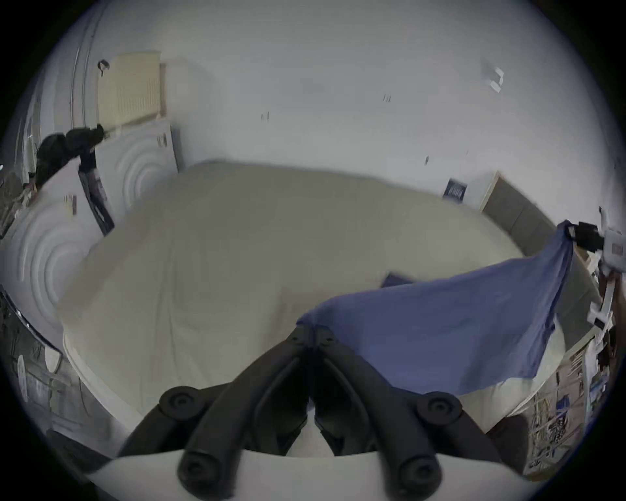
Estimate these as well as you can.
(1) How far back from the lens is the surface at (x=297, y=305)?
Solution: 36 cm, roughly.
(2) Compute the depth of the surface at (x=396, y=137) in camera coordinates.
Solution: Maybe 84 cm.
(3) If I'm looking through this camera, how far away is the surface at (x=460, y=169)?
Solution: Looks like 89 cm.
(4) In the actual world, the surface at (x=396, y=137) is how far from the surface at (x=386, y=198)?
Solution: 42 cm
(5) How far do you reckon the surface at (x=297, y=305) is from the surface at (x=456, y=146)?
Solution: Just about 127 cm.
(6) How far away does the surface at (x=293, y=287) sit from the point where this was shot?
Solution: Around 39 cm.
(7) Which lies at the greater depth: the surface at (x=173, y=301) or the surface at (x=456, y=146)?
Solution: The surface at (x=456, y=146) is further.
